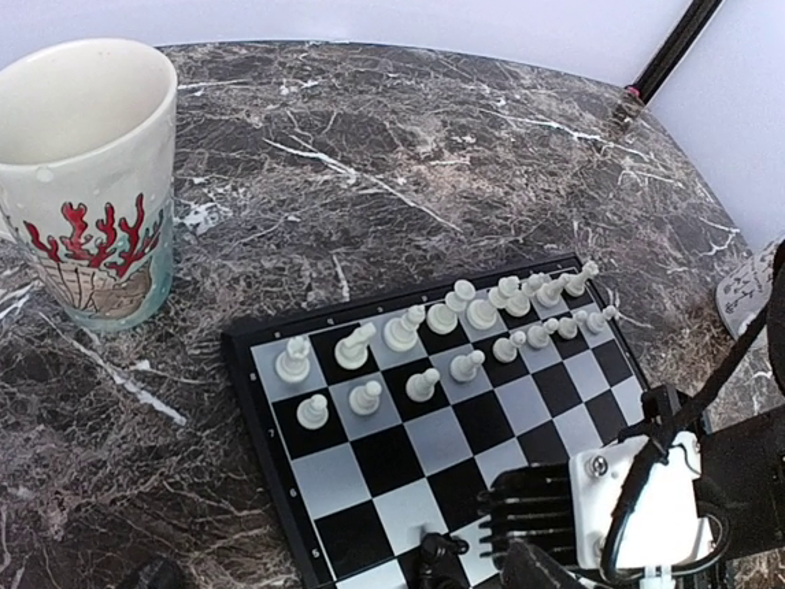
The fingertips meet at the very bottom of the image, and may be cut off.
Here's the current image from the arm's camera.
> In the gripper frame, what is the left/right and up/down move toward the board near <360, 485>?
Go 10 mm right and 76 mm down.
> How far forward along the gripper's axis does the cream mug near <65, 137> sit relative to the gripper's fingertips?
The cream mug near <65, 137>: 160 mm.
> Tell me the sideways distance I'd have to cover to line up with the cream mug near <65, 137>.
Something like 142 mm left.
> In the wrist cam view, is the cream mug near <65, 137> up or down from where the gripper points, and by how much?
96 mm up relative to the gripper axis.
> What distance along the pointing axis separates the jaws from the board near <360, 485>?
Still 113 mm.
